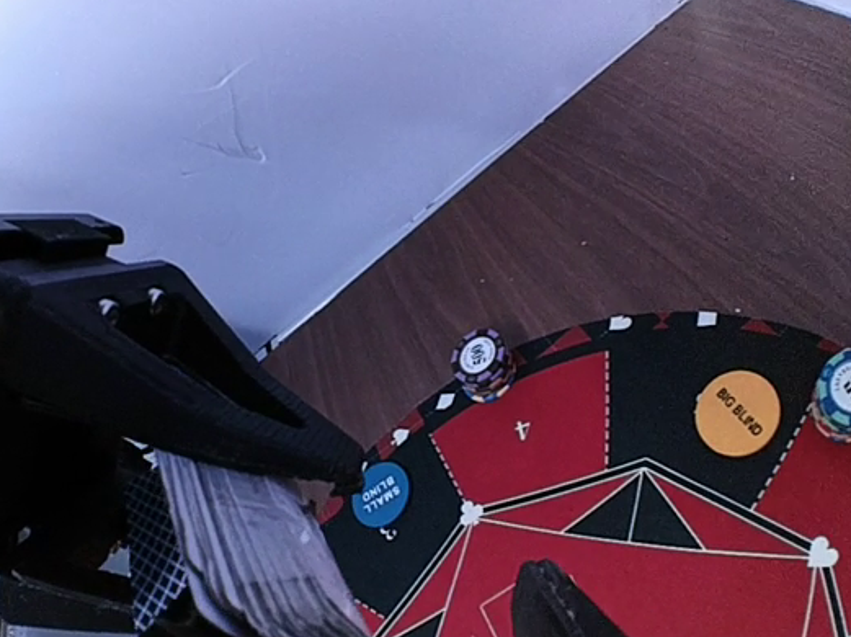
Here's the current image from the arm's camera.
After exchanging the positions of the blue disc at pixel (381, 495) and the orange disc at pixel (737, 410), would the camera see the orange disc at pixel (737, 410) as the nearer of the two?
No.
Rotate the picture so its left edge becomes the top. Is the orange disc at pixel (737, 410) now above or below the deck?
Below.
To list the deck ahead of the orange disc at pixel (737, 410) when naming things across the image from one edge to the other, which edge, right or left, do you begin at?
Left.
